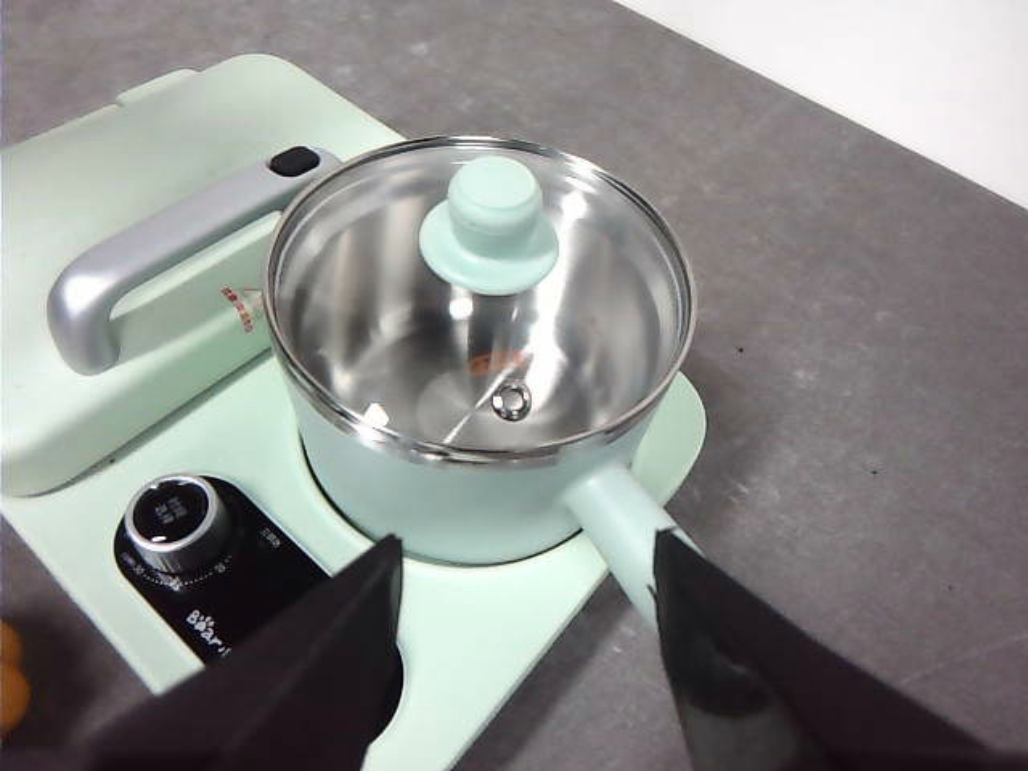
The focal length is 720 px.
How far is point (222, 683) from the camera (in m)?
0.08
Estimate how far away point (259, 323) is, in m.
0.33
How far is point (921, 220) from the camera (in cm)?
55.4
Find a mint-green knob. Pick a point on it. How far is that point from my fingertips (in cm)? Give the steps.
Where the fingertips would meet: at (532, 556), depth ≈ 12.3 cm
Mint-green knob: at (487, 240), depth ≈ 24.0 cm
Ahead = object depth - fingertip depth = 24.0 - 12.3 = 11.7 cm
Right of the fingertips ≈ -1.4 cm
Down from the fingertips ≈ -7.7 cm
Straight-line distance = √(ahead² + right² + down²) = √(11.7² + (-1.4)² + (-7.7)²) = 14.1 cm
